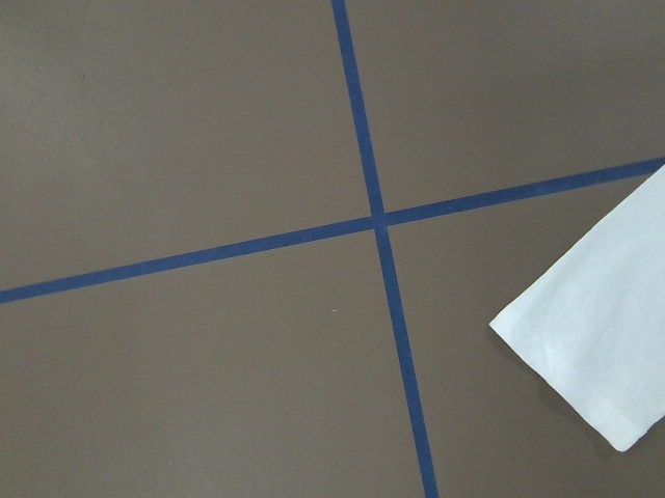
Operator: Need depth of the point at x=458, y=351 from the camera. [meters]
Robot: About 0.354 m.
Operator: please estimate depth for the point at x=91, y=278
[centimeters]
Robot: About 38.2 cm.
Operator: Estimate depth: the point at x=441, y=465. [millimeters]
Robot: About 354 mm.
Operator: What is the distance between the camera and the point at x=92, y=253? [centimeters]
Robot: About 38.3 cm.
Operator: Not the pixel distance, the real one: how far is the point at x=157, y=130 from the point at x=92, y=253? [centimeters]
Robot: About 11.0 cm.
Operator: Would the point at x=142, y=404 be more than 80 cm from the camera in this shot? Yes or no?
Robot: No.
